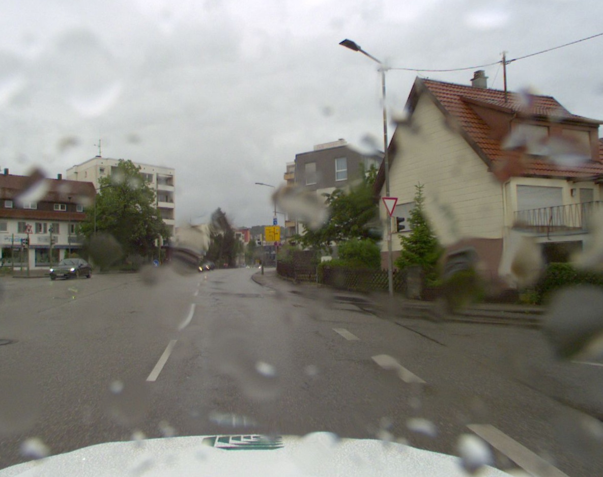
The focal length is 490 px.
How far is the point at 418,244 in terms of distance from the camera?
18361 mm

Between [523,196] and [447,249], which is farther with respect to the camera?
[447,249]

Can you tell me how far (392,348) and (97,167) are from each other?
230 feet

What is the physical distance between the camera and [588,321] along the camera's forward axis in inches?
493

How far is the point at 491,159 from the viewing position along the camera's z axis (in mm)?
19062

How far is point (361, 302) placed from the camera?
1727 centimetres

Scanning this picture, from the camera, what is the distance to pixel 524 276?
50.1 feet

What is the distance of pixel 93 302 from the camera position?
14936 millimetres

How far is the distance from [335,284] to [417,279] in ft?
14.8

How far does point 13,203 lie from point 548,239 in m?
60.0

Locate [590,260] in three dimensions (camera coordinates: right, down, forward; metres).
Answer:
(8.19, 0.67, 15.66)

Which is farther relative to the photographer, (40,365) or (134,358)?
(134,358)

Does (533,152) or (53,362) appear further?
(533,152)

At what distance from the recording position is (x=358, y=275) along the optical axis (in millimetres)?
19840

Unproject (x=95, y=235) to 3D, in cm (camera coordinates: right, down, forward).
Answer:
(-2081, -24, 4688)

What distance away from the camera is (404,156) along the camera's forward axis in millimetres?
23829

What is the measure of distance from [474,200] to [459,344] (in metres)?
12.9

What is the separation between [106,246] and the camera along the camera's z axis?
186ft

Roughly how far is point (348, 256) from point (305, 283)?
12.3ft

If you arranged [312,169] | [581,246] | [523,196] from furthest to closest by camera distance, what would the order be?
1. [312,169]
2. [523,196]
3. [581,246]

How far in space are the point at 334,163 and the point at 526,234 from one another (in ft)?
107

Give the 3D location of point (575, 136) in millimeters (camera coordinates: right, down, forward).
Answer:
(10900, -4084, 21988)

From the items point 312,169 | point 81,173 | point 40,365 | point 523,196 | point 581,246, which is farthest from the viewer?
point 81,173
